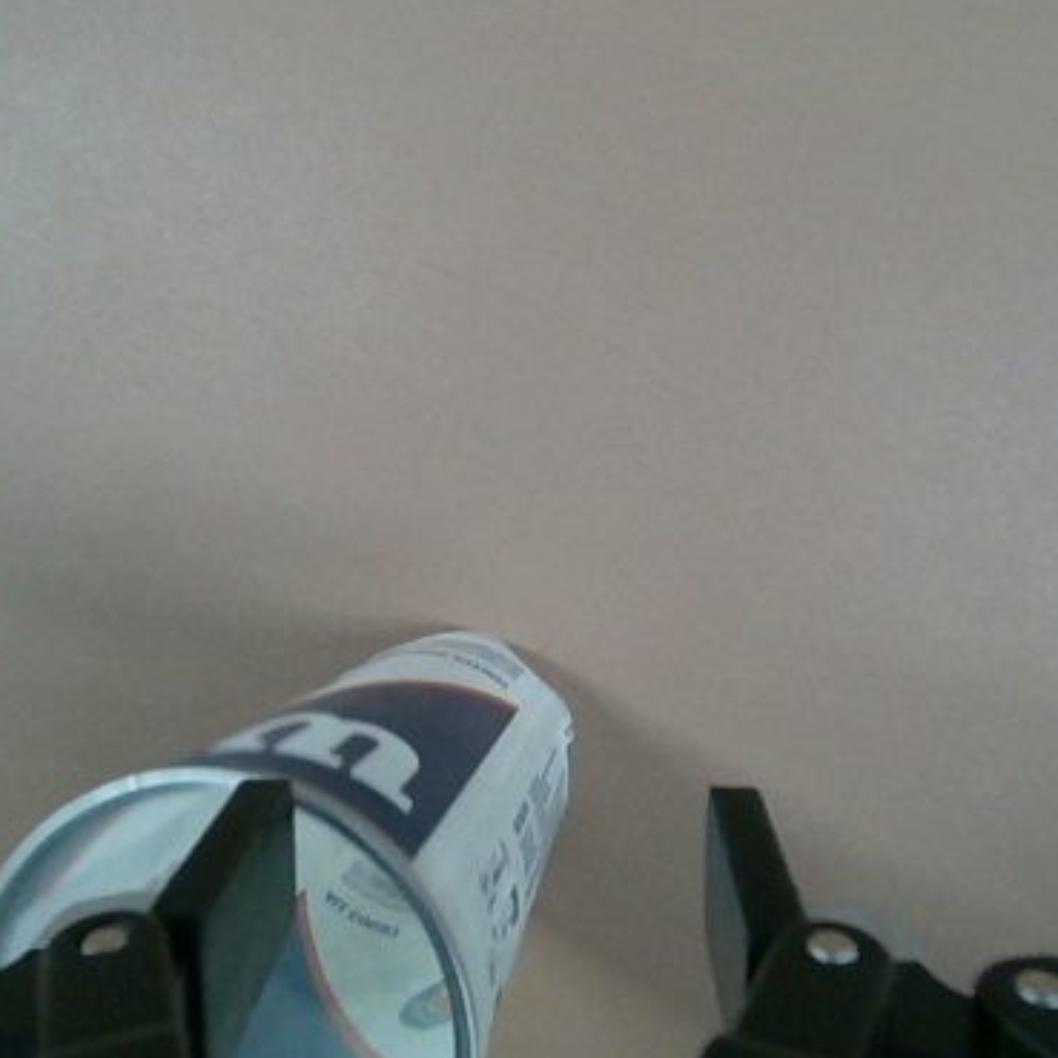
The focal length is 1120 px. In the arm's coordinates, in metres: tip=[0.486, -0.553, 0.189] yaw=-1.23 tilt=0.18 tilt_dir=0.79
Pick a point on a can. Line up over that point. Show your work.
Can: at (428, 764)
Going straight down, the gripper lands at: (585, 696)
Gap right in the picture ≈ -0.018 m
Gap up in the picture ≈ 0.010 m (as if seen from straight overhead; perspective puts the point's pixel below the landing spot)
Picture right, in the arm's axes = (cos(yaw), sin(yaw)) = (cos(-1.23), sin(-1.23)) = (0.334, -0.942)
Picture up, in the arm's axes = (-sin(yaw), cos(yaw)) = (0.942, 0.334)
Move = gap right · picture right + gap up · picture up = -0.018 · (0.334, -0.942) + 0.010 · (0.942, 0.334) = (0.003, 0.020) m
New position = tip + move = (0.486, -0.553) + (0.003, 0.020) = (0.489, -0.533) m
Length of the move = √(0.003² + 0.020²) = 0.02022 m
Lined up before moving (within 0.02 m)? 0.02022 ≥ 0.02, so no
